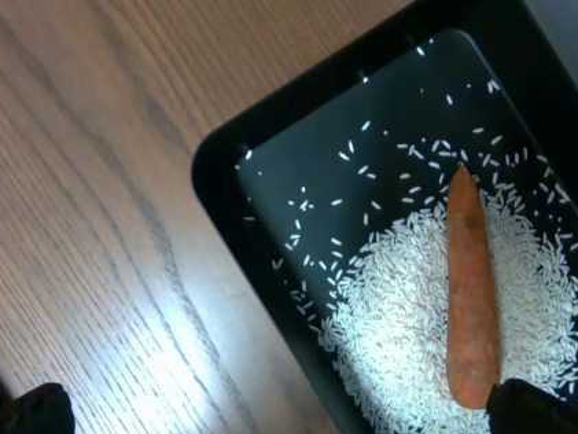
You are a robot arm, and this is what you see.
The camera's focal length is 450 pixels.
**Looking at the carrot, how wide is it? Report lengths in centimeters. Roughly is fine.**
2

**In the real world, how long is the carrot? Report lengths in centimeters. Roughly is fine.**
12

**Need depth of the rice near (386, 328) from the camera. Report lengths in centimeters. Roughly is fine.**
26

